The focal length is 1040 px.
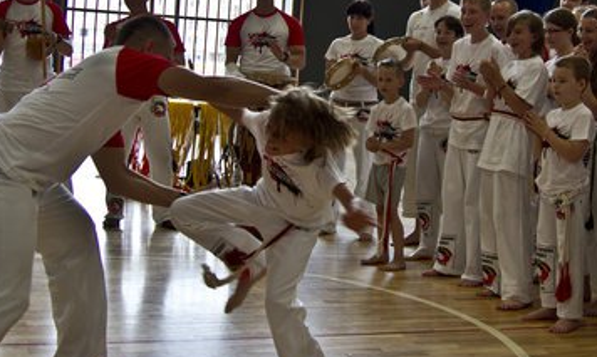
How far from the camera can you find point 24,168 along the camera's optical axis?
3.40m

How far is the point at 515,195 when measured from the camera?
5.85 meters

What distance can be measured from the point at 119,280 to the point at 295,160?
7.84ft

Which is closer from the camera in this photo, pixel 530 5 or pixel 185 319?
pixel 185 319

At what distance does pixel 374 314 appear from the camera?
545 centimetres

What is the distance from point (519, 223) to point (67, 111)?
318 centimetres

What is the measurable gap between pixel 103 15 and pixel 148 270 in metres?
9.09

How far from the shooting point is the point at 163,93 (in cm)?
333

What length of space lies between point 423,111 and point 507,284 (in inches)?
64.8

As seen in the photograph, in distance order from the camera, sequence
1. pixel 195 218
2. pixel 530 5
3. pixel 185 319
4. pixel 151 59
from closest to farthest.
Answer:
pixel 151 59 < pixel 195 218 < pixel 185 319 < pixel 530 5

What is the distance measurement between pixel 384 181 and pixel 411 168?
693 mm

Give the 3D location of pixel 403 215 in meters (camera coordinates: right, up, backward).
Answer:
(0.84, -0.29, -8.30)

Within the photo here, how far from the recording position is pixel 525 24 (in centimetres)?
581

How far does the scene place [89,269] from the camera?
4105 millimetres

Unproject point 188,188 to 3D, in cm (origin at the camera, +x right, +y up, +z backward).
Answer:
(-96, -9, -913)

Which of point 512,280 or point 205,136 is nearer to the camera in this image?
point 512,280

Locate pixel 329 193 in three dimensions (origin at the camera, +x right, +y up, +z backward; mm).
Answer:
(117, -57, -3916)

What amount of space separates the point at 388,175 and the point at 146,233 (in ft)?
6.17

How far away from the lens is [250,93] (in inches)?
132

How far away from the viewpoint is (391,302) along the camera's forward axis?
5.75 m

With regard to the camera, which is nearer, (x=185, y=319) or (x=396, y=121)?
(x=185, y=319)

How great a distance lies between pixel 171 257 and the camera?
22.2 feet

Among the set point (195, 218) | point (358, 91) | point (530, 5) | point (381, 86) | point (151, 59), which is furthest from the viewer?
point (530, 5)
